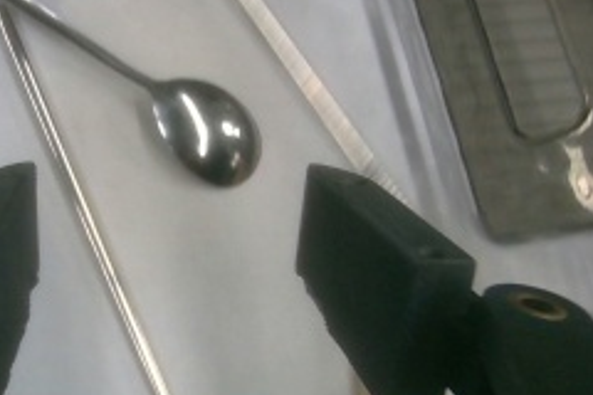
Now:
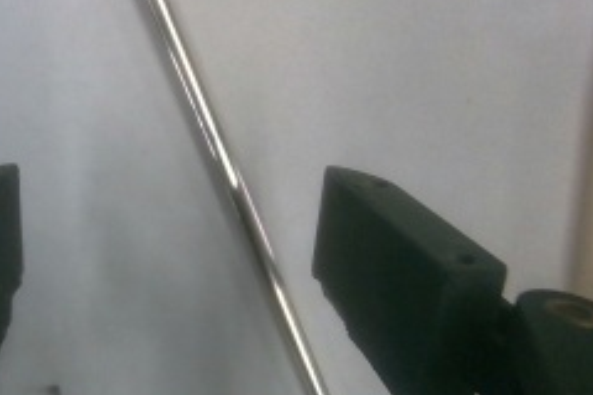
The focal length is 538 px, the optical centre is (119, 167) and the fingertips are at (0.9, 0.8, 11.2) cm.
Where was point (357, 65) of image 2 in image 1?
[213, 253]
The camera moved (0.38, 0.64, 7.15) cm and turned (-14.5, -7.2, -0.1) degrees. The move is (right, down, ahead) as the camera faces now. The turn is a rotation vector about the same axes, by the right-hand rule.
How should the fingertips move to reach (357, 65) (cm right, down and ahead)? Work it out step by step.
Match in image 1: (213, 253)
Lens distortion: small
Without the rotation = (213, 253) rotated by (14.5, 7.2, 0.1) degrees = (284, 117)
Parallax in x = 284 - 357 = -73 px
Pixels from centre = 284 - 119 = 165 px
Depth = (focal length · move right - pixels from centre · move ahead) / parallax = (538 · 0.38 - 165 · 7.15) / (-73) = (204.44 - 1179.75) / (-73) = -975.31 / (-73) = 13.4 cm
Right of the camera = (x - centre x) · depth / focal length = (357 - 119) · 13.4 / 538 = 5.9 cm
Down from the camera = (y - centre y) · depth / focal length = (65 - 167) · 13.4 / 538 = -2.5 cm
Offset = (right, down, depth) - fingertips = (5.9, -2.5, 13.4) - (0.9, 0.8, 11.2) = (5.0, -3.3, 2.2) cm
Between the fingers? no
